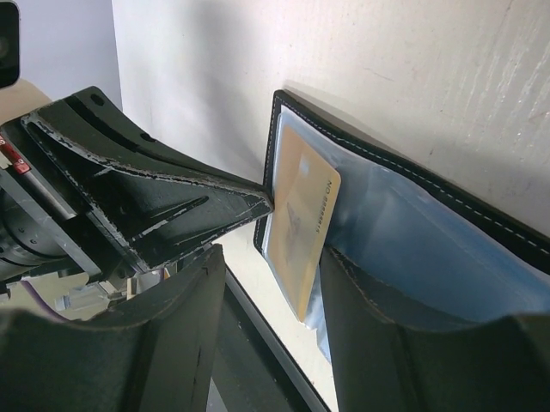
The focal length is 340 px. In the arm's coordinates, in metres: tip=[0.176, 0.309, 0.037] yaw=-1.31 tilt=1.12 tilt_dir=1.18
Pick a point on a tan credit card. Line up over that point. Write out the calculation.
Tan credit card: at (306, 180)
Where the gripper would land: (300, 242)
Gap right in the image: about 0.002 m
Gap up in the image: about 0.030 m
Image right, in the arm's axes = (cos(yaw), sin(yaw)) = (cos(-1.31), sin(-1.31)) = (0.258, -0.966)
Image up, in the arm's axes = (-sin(yaw), cos(yaw)) = (0.966, 0.258)
Move = gap right * image right + gap up * image up = 0.002 * (0.258, -0.966) + 0.030 * (0.966, 0.258) = (0.029, 0.006) m
Target = tip + move = (0.176, 0.309) + (0.029, 0.006) = (0.205, 0.315) m
Distance to move = sqrt(0.029^2 + 0.006^2) = 0.030 m
Already lined up (within 0.02 m)? 0.030 >= 0.02, so no
